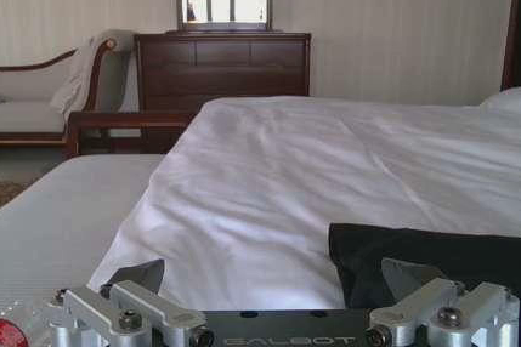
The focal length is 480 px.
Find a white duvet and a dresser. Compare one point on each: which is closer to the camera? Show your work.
White duvet: at (237, 208), depth ≈ 66.3 cm
Dresser: at (188, 68), depth ≈ 319.6 cm
Comparison: 66.3 < 319.6
Answer: white duvet
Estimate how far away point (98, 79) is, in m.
2.956
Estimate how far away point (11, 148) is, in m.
3.758
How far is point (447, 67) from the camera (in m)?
3.677
